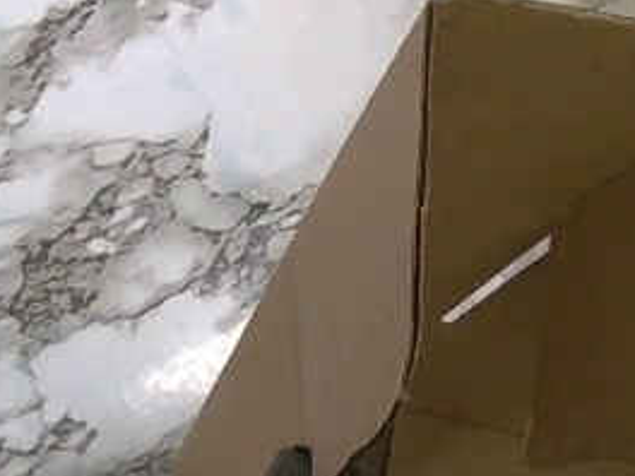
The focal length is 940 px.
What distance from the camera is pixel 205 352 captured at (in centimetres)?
29.4

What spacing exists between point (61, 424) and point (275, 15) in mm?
158

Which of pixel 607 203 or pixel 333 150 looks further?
pixel 333 150

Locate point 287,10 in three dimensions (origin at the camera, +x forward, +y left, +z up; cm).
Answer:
(34.1, 1.0, 7.8)

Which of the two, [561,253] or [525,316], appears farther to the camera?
[525,316]

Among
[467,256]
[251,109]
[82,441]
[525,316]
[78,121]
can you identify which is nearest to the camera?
[467,256]

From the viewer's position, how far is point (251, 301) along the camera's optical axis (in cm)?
30.5

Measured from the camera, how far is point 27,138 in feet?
0.975

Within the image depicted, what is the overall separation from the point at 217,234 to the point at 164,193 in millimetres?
21

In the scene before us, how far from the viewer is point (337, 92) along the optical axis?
338 millimetres

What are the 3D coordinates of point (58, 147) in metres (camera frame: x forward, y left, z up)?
(0.300, 0.079, 0.027)

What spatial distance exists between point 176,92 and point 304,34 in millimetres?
53

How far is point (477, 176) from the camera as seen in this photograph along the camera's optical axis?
0.175 meters

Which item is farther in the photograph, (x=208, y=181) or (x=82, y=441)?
(x=208, y=181)

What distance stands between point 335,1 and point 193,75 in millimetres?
63

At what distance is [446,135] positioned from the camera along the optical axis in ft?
0.532

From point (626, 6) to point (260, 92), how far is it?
0.167 meters

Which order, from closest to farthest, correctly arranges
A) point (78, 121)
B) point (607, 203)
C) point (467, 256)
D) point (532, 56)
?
point (532, 56) → point (607, 203) → point (467, 256) → point (78, 121)

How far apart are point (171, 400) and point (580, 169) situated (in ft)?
0.522

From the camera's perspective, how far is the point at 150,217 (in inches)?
11.89

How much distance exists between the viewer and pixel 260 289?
0.306 m

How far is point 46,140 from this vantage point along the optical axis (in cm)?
29.9

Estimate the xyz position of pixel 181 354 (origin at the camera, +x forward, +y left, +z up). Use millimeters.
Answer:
(291, 42, -36)
